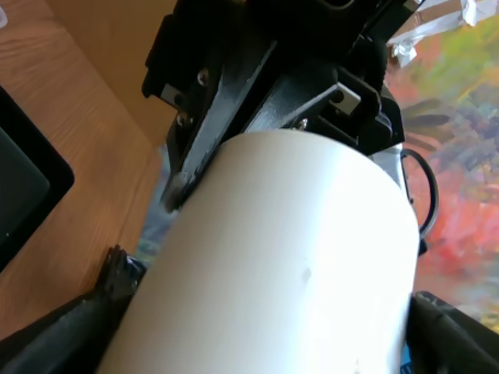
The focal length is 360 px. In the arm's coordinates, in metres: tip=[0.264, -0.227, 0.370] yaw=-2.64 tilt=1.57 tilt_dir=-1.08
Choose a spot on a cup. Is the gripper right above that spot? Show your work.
Cup: pixel (282, 265)
Spot straight below the gripper: (257, 303)
Offset right in the image ≈ -0.023 m, ignoring height (the point only appears right of the landing spot because of the viewpoint)
Offset up in the image ≈ -0.017 m, ignoring height (the point only appears above the landing spot because of the viewpoint)
Image right, in the arm's axes = (cos(yaw), sin(yaw)) = (cos(-2.64), sin(-2.64)) = (-0.877, -0.481)
Image up, in the arm's axes = (-sin(yaw), cos(yaw)) = (0.481, -0.877)
Move = offset right × image right + offset up × image up = -0.023 × (-0.877, -0.481) + (-0.017) × (0.481, -0.877) = (0.012, 0.026) m
New position = tip + move = (0.264, -0.227) + (0.012, 0.026) = (0.276, -0.201) m
Distance to move = √(0.012² + 0.026²) = 0.029 m
Lined up (within 0.02 m)? 0.029 ≥ 0.02, so no
